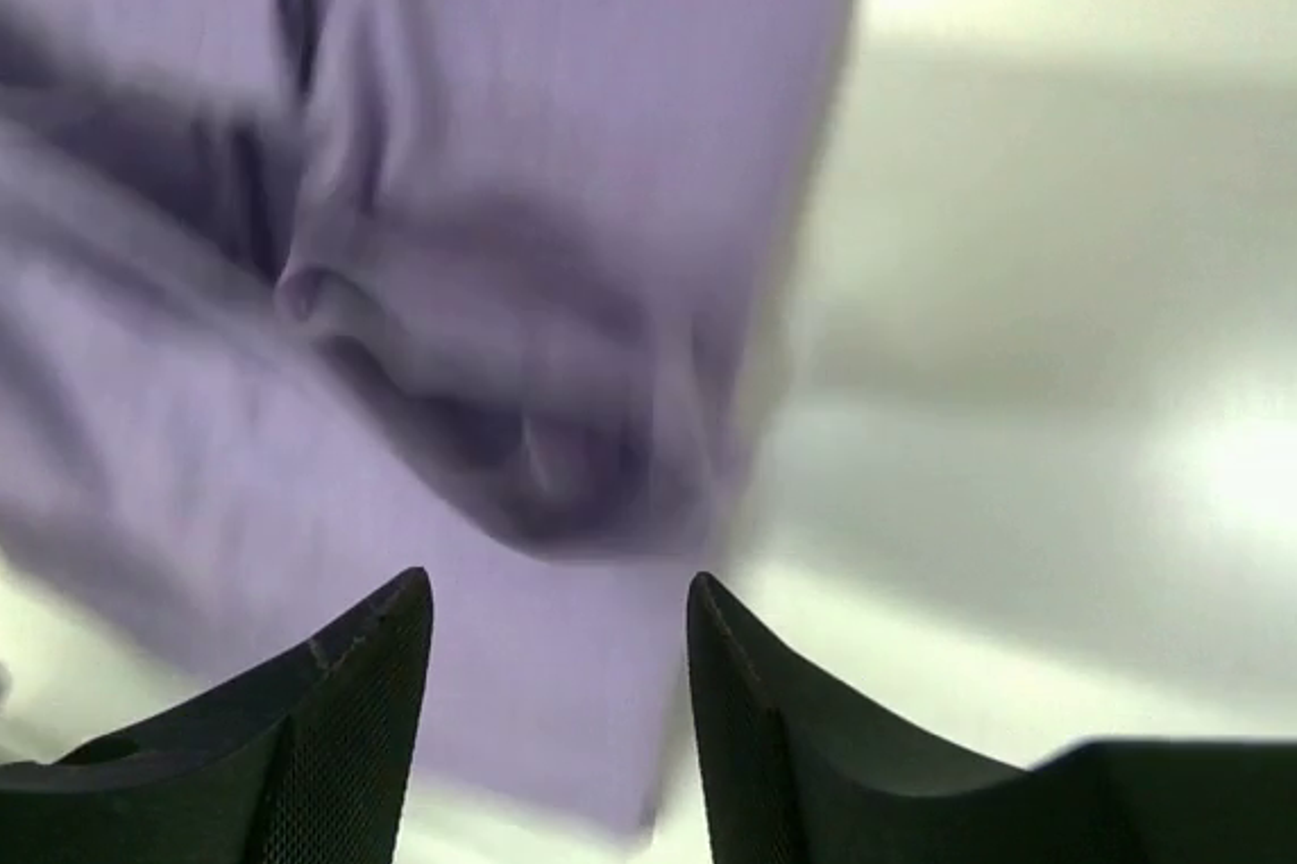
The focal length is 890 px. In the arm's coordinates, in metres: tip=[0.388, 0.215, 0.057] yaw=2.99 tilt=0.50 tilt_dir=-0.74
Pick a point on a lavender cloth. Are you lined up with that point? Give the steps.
Lavender cloth: at (554, 134)
Going straight down, the gripper lands at: (649, 462)
Gap right in the picture ~ -0.020 m
Gap up in the picture ~ 0.061 m
Picture right, in the arm's axes = (cos(yaw), sin(yaw)) = (cos(2.99), sin(2.99)) = (-0.989, 0.151)
Picture up, in the arm's axes = (-sin(yaw), cos(yaw)) = (-0.151, -0.989)
Move = gap right * picture right + gap up * picture up = -0.020 * (-0.989, 0.151) + 0.061 * (-0.151, -0.989) = (0.011, -0.063) m
Goal = tip + move = (0.388, 0.215) + (0.011, -0.063) = (0.399, 0.152) m
Length of the move = sqrt(0.011**2 + (-0.063)**2) = 0.064 m
Lined up (within 0.02 m)? 0.064 >= 0.02, so no
